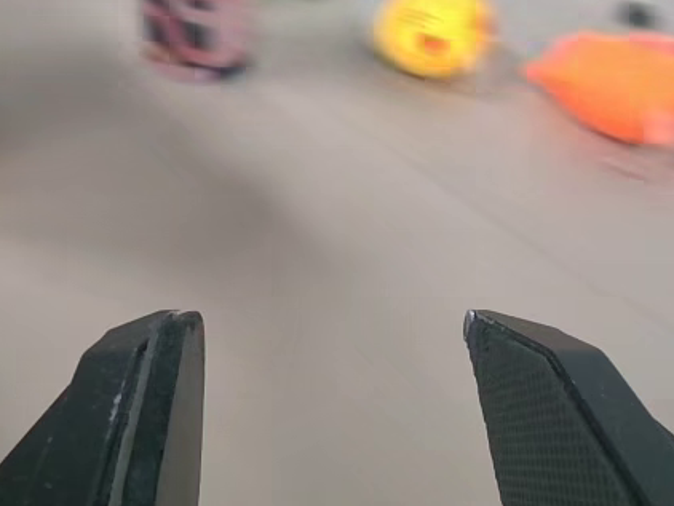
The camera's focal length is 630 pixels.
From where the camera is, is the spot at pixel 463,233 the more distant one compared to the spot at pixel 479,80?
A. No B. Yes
A. No
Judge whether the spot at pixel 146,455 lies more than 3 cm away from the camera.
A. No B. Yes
B. Yes
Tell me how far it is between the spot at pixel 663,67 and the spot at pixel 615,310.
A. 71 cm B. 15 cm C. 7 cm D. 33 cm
B. 15 cm
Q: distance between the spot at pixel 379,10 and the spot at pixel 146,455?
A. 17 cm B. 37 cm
B. 37 cm
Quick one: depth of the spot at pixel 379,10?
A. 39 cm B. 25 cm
A. 39 cm
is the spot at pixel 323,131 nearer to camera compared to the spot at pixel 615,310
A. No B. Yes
A. No
